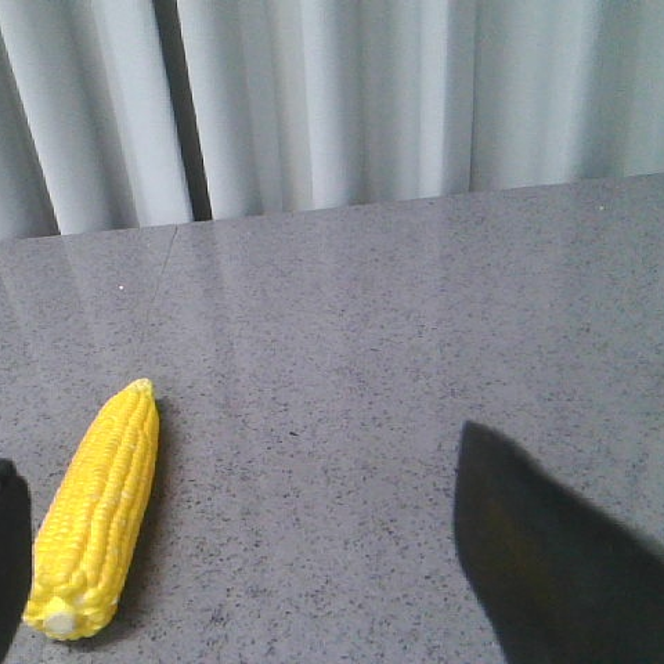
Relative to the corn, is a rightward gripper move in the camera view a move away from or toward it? away from
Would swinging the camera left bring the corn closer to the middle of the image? yes
